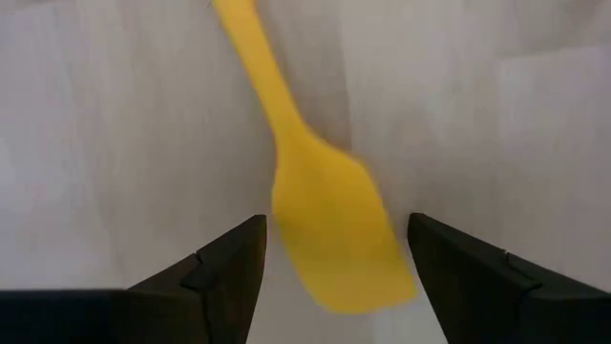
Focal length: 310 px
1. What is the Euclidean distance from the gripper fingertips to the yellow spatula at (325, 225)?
0.2 inches
